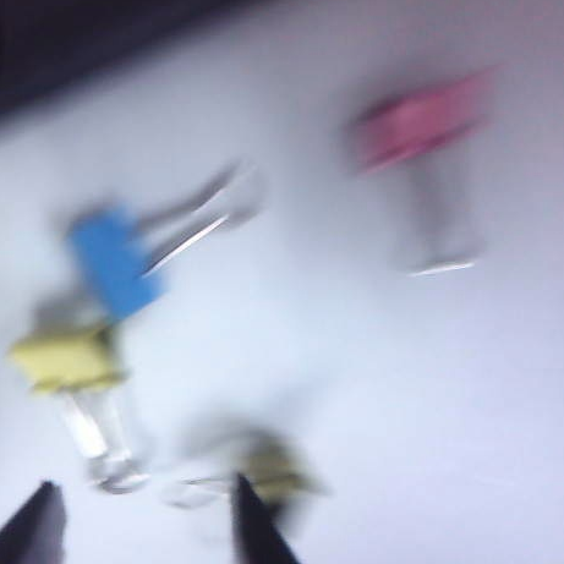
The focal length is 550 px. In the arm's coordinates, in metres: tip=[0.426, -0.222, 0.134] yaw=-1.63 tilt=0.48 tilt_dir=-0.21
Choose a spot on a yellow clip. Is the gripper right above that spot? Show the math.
Yellow clip: pixel (75, 359)
Going straight down, the gripper lands at: (150, 411)
Offset right in the picture ≈ -0.017 m
Offset up in the picture ≈ 0.018 m
Picture right, in the arm's axes = (cos(yaw), sin(yaw)) = (cos(-1.63), sin(-1.63)) = (-0.059, -0.998)
Picture up, in the arm's axes = (-sin(yaw), cos(yaw)) = (0.998, -0.059)
Move = offset right × picture right + offset up × picture up = -0.017 × (-0.059, -0.998) + 0.018 × (0.998, -0.059) = (0.019, 0.016) m
Goal = tip + move = (0.426, -0.222) + (0.019, 0.016) = (0.445, -0.206) m
Length of the move = √(0.019² + 0.016²) = 0.025 m
Lined up (within 0.02 m)? 0.025 ≥ 0.02, so no
